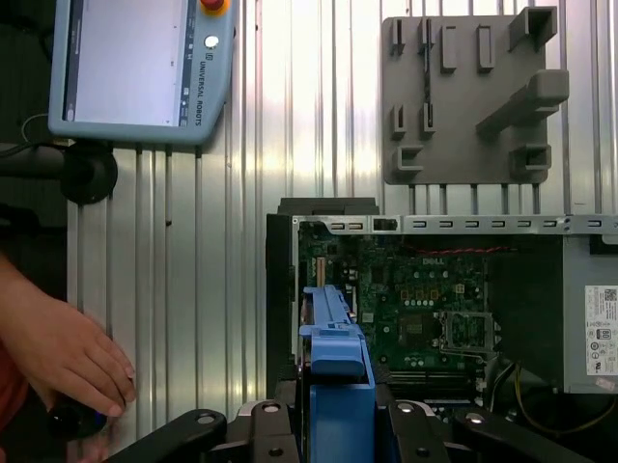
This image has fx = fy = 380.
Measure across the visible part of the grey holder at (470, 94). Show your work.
Real span ~ 21.0 cm
Opposite edges: (382, 95), (568, 95)
Span in pixels = 568 - 382 = 186 px
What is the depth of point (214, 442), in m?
0.104
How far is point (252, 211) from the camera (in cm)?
50.1
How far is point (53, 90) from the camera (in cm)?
48.0
